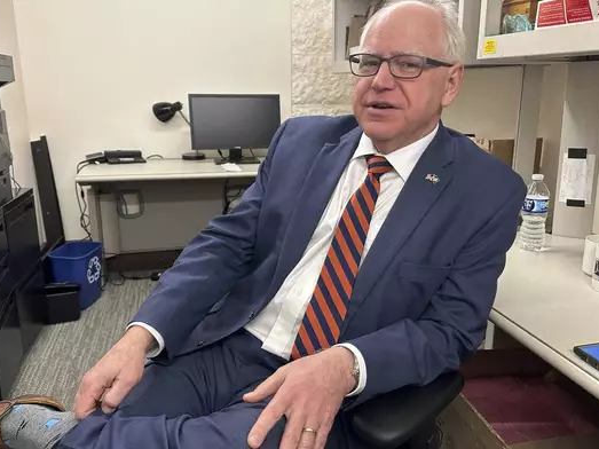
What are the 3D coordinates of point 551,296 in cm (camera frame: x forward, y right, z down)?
(131, 61, 17)

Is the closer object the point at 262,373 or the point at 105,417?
the point at 105,417

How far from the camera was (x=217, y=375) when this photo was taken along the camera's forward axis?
4.08ft

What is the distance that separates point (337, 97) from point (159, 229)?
5.11 feet

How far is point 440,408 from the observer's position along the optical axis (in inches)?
39.4

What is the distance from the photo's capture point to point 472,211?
119 cm

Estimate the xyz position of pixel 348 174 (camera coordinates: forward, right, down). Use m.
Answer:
(1.34, 0.12, -0.12)

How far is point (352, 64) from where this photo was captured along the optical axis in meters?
1.34

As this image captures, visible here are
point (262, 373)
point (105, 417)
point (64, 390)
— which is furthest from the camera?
point (64, 390)

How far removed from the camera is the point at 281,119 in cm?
387

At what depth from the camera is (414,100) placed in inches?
48.7

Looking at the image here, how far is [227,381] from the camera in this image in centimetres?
124

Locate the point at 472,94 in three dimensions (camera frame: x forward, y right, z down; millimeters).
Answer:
(2454, 782, -588)

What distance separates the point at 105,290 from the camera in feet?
11.2

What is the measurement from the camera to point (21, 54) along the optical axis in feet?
11.4

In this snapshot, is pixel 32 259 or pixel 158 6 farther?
pixel 158 6

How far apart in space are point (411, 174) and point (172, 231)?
2.61 m

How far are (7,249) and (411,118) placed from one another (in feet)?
6.09

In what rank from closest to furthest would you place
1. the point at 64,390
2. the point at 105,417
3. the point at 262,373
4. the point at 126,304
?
the point at 105,417, the point at 262,373, the point at 64,390, the point at 126,304

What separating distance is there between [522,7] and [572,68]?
0.32m

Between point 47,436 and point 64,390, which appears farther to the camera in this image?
point 64,390

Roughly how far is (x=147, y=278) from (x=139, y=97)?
122 centimetres

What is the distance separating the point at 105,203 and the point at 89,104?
2.38 ft
